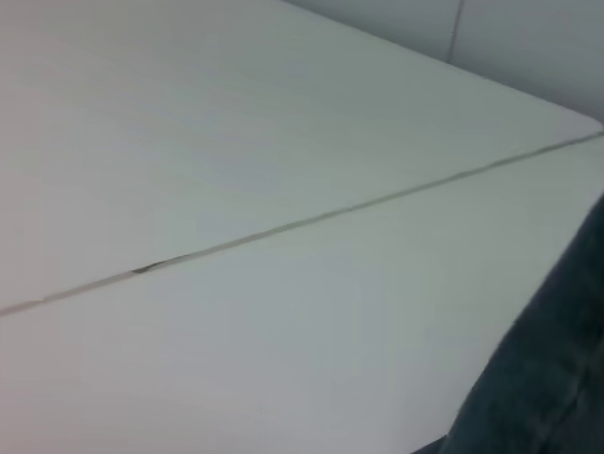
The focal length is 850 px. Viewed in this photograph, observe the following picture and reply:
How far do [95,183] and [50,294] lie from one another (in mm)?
118

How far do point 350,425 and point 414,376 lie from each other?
4.7 cm

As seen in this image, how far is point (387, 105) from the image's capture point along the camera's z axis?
0.69 metres

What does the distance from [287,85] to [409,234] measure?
25.4cm

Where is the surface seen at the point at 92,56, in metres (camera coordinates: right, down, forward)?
(-0.170, -0.138, 0.684)

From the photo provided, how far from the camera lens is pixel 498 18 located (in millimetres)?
798

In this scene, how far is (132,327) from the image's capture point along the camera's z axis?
1.181ft

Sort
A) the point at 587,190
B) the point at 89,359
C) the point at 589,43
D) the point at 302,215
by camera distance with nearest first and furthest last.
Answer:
1. the point at 89,359
2. the point at 302,215
3. the point at 587,190
4. the point at 589,43

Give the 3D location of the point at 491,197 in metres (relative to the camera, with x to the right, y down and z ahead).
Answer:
(0.122, -0.019, 0.546)

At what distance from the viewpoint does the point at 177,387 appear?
329 millimetres

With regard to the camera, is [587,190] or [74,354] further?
[587,190]

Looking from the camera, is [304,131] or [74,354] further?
[304,131]

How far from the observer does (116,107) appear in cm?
58.8

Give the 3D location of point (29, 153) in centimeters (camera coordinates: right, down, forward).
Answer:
(-15.9, -4.3, 49.7)

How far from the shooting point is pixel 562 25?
0.76 meters

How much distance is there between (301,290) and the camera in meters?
0.41

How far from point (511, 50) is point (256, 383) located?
55.7cm

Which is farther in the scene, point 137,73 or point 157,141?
point 137,73

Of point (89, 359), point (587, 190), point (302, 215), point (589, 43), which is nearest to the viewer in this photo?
point (89, 359)

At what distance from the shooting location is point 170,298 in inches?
15.11

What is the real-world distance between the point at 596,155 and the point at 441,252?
246 millimetres

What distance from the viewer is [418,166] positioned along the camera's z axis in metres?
0.57

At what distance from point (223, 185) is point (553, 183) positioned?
0.773 ft
